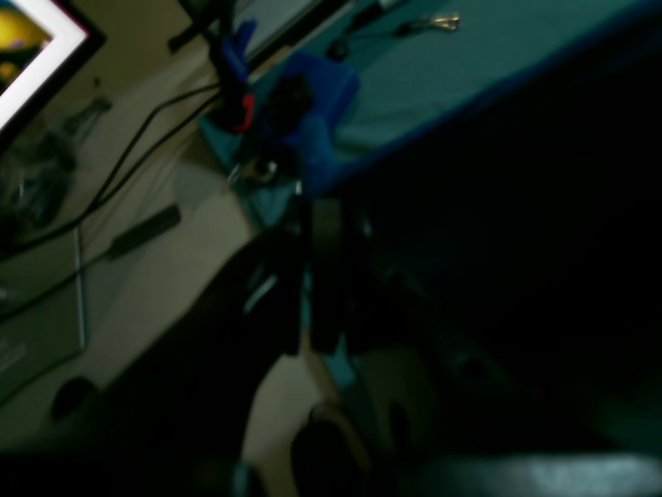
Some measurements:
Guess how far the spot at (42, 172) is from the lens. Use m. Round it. 0.62
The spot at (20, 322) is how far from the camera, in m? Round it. 0.56
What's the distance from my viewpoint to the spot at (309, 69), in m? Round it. 0.48
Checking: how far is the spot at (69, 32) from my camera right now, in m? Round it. 0.37
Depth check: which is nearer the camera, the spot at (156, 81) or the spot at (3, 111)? spot at (3, 111)
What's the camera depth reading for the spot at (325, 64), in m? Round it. 0.47
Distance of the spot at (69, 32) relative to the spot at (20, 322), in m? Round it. 0.44
